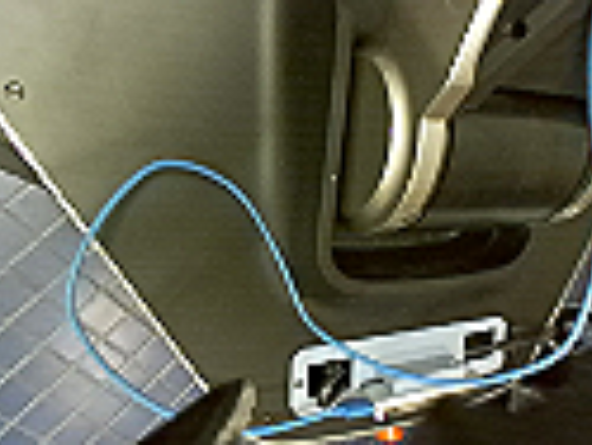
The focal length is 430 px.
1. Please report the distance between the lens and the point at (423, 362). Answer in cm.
Around 35.1 cm.
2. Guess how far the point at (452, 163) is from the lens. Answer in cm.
Around 22.9 cm.
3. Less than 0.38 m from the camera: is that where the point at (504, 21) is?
Yes.
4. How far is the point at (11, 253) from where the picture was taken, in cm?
Around 51.8 cm.
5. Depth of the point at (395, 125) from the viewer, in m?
Around 0.227 m.
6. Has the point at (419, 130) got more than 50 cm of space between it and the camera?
No.
